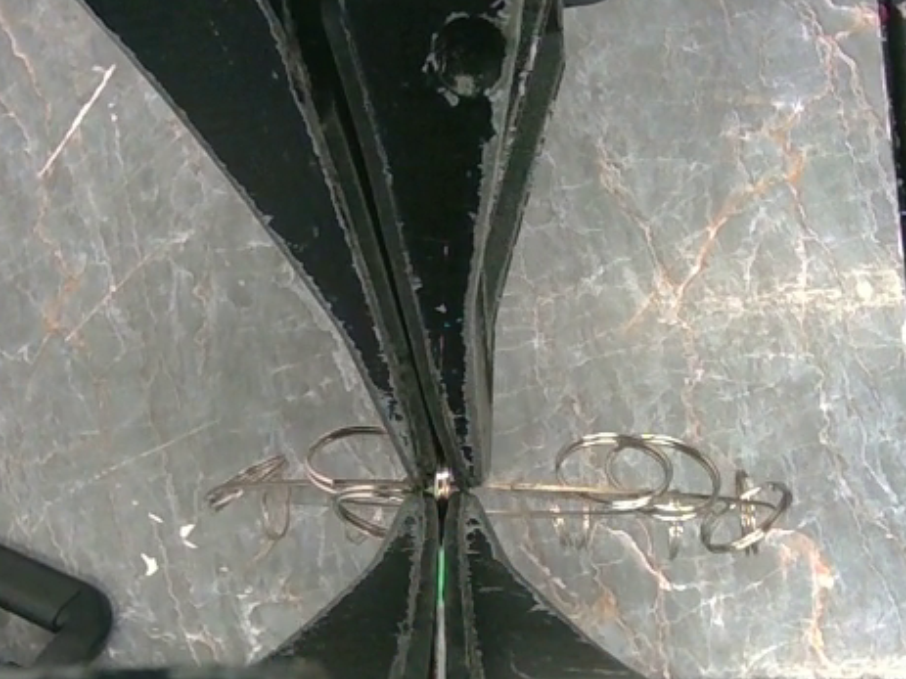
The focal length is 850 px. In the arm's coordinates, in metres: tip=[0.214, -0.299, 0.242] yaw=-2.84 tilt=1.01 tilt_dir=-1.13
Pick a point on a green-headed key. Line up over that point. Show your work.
Green-headed key: pixel (441, 568)
Spot straight below the gripper: (561, 500)
Error right in the image ≈ 0.009 m, after correcting for the viewing angle (in raw pixels, the point is left of the landing spot)
Error up in the image ≈ -0.007 m
Image right, in the arm's axes = (cos(yaw), sin(yaw)) = (cos(-2.84), sin(-2.84)) = (-0.955, -0.297)
Image up, in the arm's axes = (-sin(yaw), cos(yaw)) = (0.297, -0.955)
Move = error right · image right + error up · image up = 0.009 · (-0.955, -0.297) + (-0.007) · (0.297, -0.955) = (-0.011, 0.004) m
Target = tip + move = (0.214, -0.299) + (-0.011, 0.004) = (0.203, -0.295) m
Length of the move = √((-0.011)² + 0.004²) = 0.012 m
Lined up to begin with (within 0.02 m)? 0.012 < 0.02, so yes
